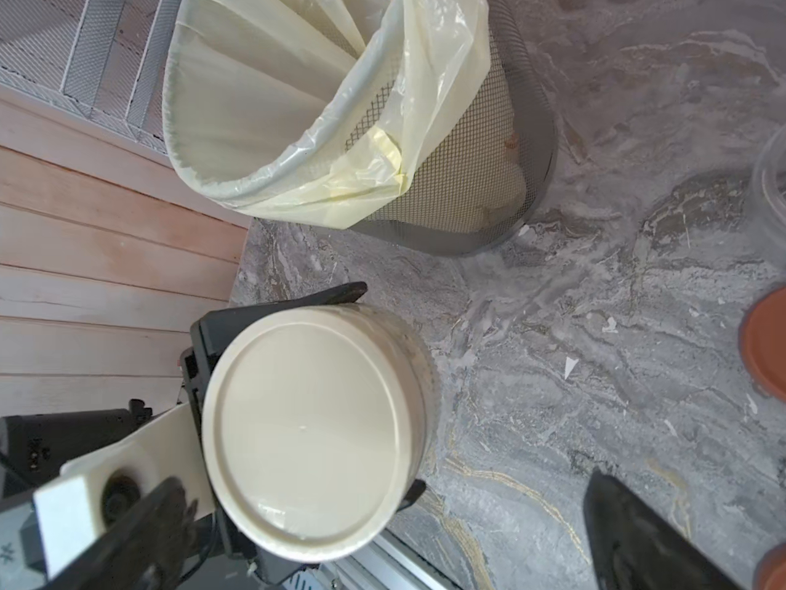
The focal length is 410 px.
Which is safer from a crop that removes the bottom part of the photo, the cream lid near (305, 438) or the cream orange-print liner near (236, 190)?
the cream orange-print liner

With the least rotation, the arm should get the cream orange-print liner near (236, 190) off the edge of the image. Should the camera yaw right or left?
right

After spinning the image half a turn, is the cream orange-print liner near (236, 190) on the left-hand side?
no

